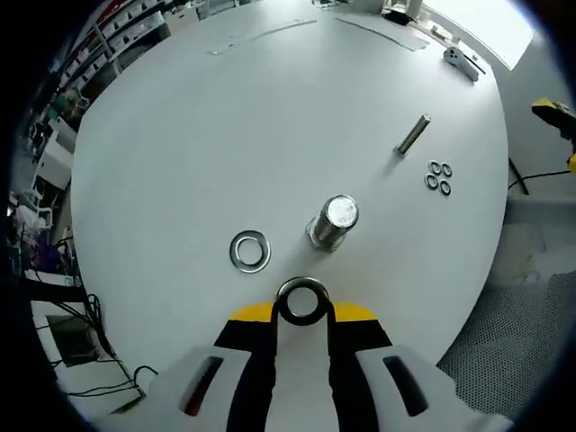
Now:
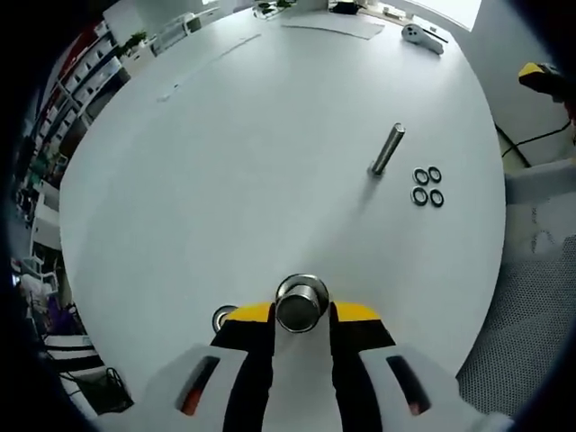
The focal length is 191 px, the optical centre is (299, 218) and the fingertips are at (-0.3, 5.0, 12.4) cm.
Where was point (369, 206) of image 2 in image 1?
[387, 181]
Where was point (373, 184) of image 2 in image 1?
[396, 162]
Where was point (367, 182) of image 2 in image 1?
[391, 159]
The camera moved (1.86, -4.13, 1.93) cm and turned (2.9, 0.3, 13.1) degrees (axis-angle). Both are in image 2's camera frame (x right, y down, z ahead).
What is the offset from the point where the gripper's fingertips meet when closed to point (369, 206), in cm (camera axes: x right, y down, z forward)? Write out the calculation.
In image 1: (387, 181)
Lens distortion: too large to triangulate
Estimated depth ≈ 15.4 cm
Right of the camera ≈ 6.0 cm
Down from the camera ≈ -1.0 cm
From the fingertips = (right, down, depth) - fingertips = (6.0, -1.0, 15.4) - (-0.3, 5.0, 12.4) = (6.3, -6.0, 3.0) cm
Would the fingertips close on that exact spot? no
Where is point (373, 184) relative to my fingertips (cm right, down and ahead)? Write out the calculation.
In image 1: (396, 162)
Lens distortion: too large to triangulate
Estimated depth ≈ 16.0 cm
Right of the camera ≈ 6.7 cm
Down from the camera ≈ -3.0 cm
From the fingertips = (right, down, depth) - fingertips = (6.7, -3.0, 16.0) - (-0.3, 5.0, 12.4) = (7.0, -8.0, 3.6) cm
Would the fingertips close on that exact spot? no
